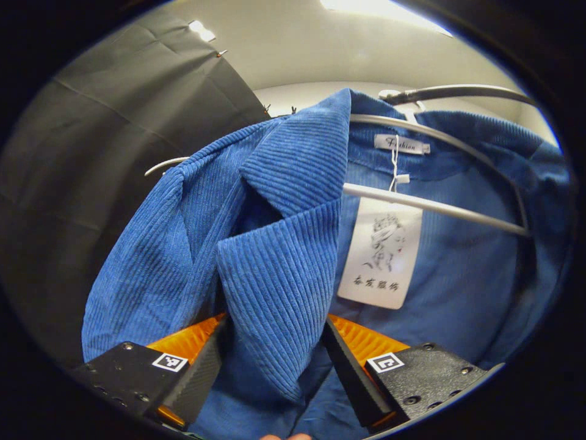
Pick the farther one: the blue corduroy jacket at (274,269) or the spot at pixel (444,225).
spot at pixel (444,225)
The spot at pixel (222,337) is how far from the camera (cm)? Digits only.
9.2
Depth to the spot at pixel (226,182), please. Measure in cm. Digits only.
13.7
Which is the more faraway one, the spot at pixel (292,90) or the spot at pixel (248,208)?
spot at pixel (292,90)
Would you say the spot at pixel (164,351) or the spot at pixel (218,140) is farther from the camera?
spot at pixel (218,140)
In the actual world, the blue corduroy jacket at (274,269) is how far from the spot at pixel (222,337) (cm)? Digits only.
6.4
